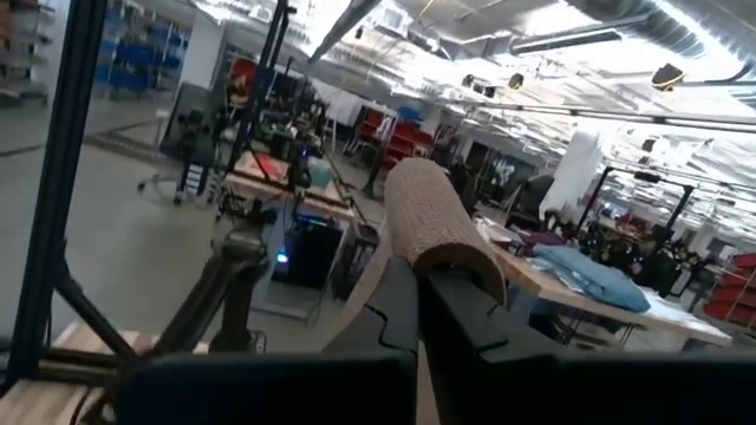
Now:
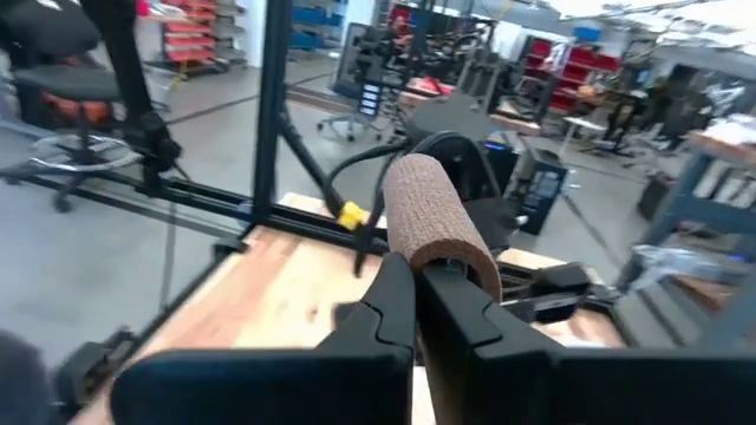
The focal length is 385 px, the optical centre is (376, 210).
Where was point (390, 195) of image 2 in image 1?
moved
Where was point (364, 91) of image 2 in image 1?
[188, 170]
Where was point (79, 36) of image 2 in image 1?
out of view
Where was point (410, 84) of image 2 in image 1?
[239, 163]
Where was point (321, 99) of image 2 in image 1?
[146, 152]
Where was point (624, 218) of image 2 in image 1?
hidden
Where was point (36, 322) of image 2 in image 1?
out of view
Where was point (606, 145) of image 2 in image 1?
hidden
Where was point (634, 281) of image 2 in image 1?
hidden
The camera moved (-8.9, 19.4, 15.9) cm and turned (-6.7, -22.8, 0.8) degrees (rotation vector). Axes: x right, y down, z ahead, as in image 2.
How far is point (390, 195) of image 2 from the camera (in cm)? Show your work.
In image 1: it moved, so can't triangulate
Estimated depth: about 13.1 cm
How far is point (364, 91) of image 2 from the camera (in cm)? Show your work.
In image 1: (188, 170)
Lens distortion: small
Corrected for the turn = (188, 170) rotated by (6.7, 22.8, -0.8) degrees = (352, 131)
Shift in y = 131 - 91 = 40 px
Pixels from centre = 131 - 210 = -79 px
Depth = (focal length * move down - pixels from centre * move ahead) / shift = (385 * 19.4 - (-79) * 15.9) / 40 = (7469 - (-1256.1)) / 40 = 8725.1 / 40 = 218.1 cm
